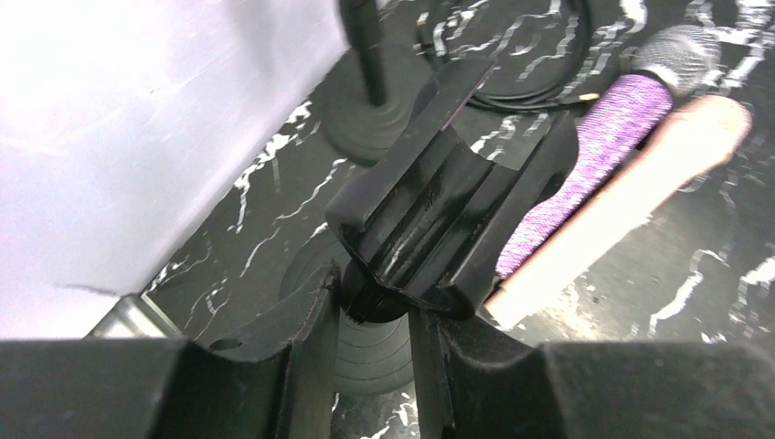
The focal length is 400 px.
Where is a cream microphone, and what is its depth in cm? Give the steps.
Pixel: (701, 133)
Opposite edges: (485, 307), (739, 105)
Size in pixels = √((739 − 485)² + (307 − 105)²) = 325 px
Actual size ≈ 23.1 cm
Distance from the camera = focal length × actual size ÷ size in pixels = 400 × 23.1 ÷ 325 = 28.4 cm
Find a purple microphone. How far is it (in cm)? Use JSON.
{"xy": [679, 54], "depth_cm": 28.3}
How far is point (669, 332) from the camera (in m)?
0.304
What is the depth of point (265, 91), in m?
0.320
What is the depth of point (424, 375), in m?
0.083
